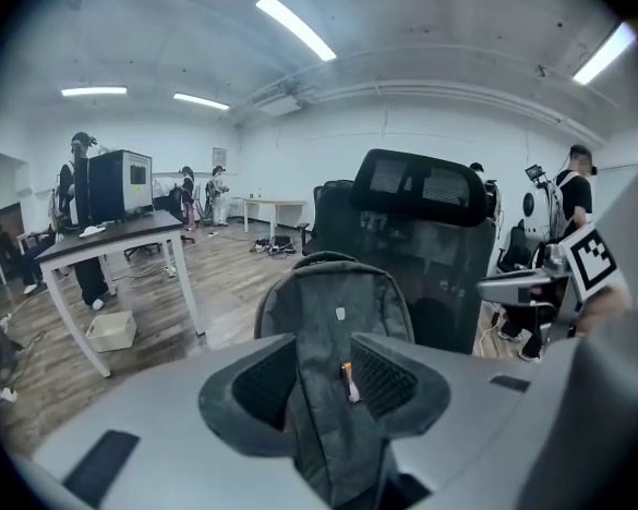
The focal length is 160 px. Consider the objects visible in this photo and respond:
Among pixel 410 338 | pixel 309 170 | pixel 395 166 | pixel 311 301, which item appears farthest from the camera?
pixel 309 170

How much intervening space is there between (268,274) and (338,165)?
246.6cm

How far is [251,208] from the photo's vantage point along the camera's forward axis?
5.019 meters

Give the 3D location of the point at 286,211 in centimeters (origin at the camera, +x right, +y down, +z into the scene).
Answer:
(-83.0, -108.5, 402.3)

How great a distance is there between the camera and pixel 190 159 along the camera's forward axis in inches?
137.02

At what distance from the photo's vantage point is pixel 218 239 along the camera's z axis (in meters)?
3.022

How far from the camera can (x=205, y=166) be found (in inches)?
154.37

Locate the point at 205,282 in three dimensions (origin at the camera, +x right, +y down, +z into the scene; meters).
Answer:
(-1.232, 0.306, 1.585)

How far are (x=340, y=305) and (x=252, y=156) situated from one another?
5.387 meters

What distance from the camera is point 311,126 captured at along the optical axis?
3.060 metres

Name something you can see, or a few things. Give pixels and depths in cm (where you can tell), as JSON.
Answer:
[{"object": "backpack", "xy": [332, 298], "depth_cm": 29.6}, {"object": "desk", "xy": [108, 238]}]

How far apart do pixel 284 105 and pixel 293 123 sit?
0.507 meters

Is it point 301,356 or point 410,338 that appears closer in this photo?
point 301,356

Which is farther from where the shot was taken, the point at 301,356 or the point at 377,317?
the point at 377,317

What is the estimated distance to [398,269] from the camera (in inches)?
15.19

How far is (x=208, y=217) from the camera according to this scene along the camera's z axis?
4.237 meters

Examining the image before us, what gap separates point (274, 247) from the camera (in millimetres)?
2527

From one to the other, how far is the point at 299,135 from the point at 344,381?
14.084 feet
